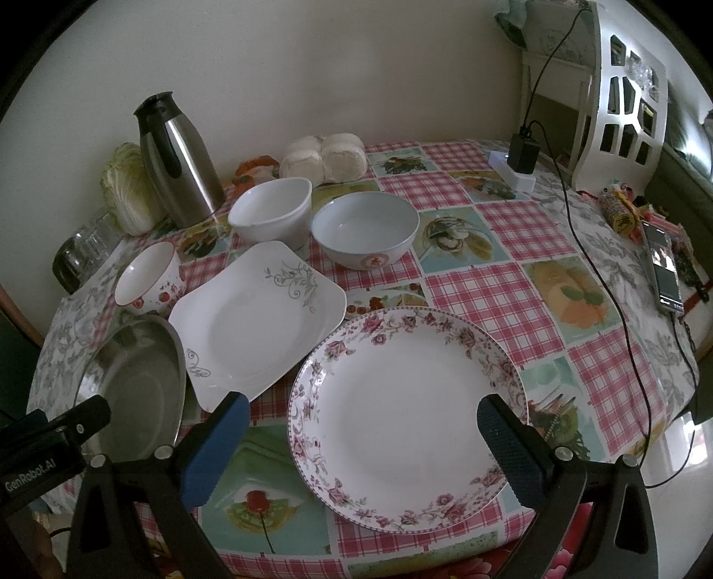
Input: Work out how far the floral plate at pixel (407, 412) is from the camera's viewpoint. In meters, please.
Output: 0.21 meters
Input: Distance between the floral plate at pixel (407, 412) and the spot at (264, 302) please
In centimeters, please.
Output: 19 centimeters
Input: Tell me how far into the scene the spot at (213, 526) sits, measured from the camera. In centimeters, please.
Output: 16 centimeters
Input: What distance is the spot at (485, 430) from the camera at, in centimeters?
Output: 9 centimeters
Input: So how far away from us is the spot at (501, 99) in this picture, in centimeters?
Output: 48 centimeters
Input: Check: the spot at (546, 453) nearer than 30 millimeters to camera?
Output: no
